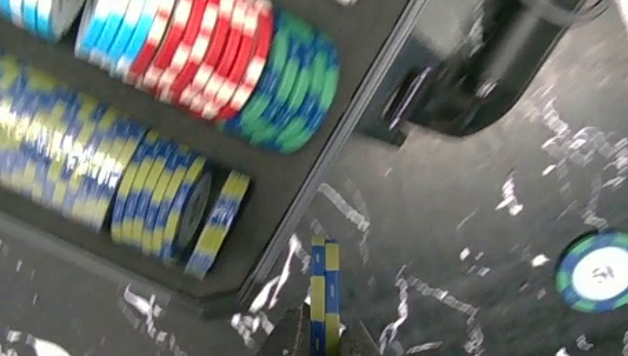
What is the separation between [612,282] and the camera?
26.3 cm

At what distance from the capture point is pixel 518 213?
0.844 feet

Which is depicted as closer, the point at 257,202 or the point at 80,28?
the point at 80,28

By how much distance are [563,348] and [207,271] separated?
0.594ft

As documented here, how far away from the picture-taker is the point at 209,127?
19.4cm

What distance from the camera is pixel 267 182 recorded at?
0.200 m

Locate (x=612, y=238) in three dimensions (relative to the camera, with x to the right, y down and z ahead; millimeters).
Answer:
(131, 26, 256)

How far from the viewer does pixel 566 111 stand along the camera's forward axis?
24.2 centimetres

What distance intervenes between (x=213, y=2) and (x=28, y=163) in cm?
7.3

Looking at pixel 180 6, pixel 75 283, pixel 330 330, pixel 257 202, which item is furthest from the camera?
pixel 75 283

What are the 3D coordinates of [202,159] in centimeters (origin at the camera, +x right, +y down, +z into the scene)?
(-3.6, -0.6, 19.6)

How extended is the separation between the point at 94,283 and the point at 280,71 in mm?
153

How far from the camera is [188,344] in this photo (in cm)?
28.2

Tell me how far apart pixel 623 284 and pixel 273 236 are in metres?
0.167

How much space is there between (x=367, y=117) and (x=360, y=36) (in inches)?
0.98

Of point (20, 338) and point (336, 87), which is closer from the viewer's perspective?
point (336, 87)

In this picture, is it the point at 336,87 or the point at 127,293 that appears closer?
the point at 336,87

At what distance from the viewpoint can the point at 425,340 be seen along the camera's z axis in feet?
0.917

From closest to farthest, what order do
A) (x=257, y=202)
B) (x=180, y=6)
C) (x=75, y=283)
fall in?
(x=180, y=6) < (x=257, y=202) < (x=75, y=283)

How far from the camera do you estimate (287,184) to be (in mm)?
200

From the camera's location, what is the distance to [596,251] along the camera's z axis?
0.259 m

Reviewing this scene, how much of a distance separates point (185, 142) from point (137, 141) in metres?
0.015

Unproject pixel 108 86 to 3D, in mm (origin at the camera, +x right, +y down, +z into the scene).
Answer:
(-63, -28, 189)
